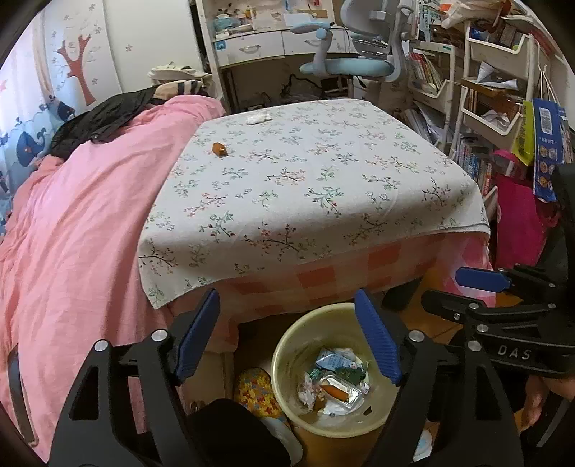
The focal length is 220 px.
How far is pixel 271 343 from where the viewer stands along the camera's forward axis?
1.715ft

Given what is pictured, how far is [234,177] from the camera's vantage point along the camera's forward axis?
315mm

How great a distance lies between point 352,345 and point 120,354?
0.483 meters

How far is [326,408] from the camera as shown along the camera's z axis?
0.368 m

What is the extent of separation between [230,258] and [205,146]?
0.301m

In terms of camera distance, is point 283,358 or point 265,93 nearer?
point 283,358

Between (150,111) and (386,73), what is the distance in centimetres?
94.4

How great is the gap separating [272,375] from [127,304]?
8.48 inches

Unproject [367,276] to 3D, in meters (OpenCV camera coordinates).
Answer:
(0.145, 0.076, 0.372)

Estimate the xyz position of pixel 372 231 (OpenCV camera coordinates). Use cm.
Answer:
(10.6, -0.3, 26.1)

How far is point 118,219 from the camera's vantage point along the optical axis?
0.799 feet

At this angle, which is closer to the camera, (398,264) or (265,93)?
(398,264)

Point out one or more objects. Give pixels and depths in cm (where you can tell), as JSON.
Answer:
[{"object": "pink quilt", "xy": [79, 215]}, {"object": "small orange scrap", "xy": [219, 148], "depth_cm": 37.9}, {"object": "white tissue", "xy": [258, 118], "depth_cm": 48.7}, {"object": "floral tablecloth", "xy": [305, 179], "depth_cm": 28.5}, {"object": "office chair", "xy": [359, 64], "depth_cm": 64.7}, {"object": "pale yellow trash bin", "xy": [287, 345], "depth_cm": 31.1}]

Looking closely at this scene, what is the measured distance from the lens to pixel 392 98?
934 mm

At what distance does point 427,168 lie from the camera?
26.9 cm

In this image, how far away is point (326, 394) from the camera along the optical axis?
37.6cm

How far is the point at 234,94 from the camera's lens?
154.2 cm

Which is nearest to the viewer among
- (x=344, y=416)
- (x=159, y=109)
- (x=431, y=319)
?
(x=344, y=416)
